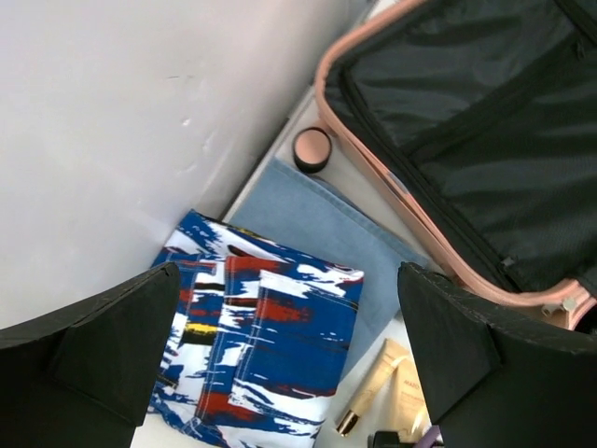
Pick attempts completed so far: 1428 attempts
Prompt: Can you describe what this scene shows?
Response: A folded cloth with a blue, white and red pattern lies partly over a plain blue-grey cloth on a pale surface. An open case with a black lining and pinkish trim is at the upper right, with a small round item beside it. Some tan items are near the bottom, and a large white surface fills the left side.

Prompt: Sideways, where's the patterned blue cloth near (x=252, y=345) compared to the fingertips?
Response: 5.0 centimeters to the left

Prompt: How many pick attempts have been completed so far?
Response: 1428 pick attempts have been completed so far.

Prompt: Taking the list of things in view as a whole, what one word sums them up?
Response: Belongings

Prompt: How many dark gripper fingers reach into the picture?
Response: Two gripper fingers are visible.

